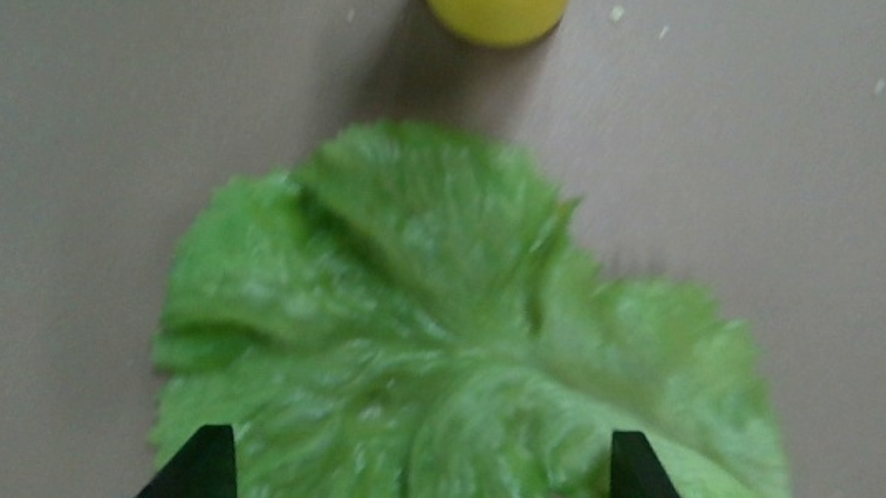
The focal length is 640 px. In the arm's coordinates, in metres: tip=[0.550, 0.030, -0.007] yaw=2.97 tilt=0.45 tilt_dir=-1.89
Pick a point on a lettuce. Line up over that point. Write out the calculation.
Lettuce: pixel (424, 366)
Spot straight below the gripper: (428, 444)
Error right in the picture ≈ -0.001 m
Error up in the picture ≈ 0.018 m
Picture right, in the arm's axes = (cos(yaw), sin(yaw)) = (cos(2.97), sin(2.97)) = (-0.985, 0.171)
Picture up, in the arm's axes = (-sin(yaw), cos(yaw)) = (-0.171, -0.985)
Move = error right * picture right + error up * picture up = -0.001 * (-0.985, 0.171) + 0.018 * (-0.171, -0.985) = (-0.002, -0.018) m
Target = tip + move = (0.550, 0.030) + (-0.002, -0.018) = (0.548, 0.012) m
Length of the move = sqrt((-0.002)^2 + (-0.018)^2) = 0.018 m
Lined up to begin with (within 0.02 m)? 0.018 < 0.02, so yes
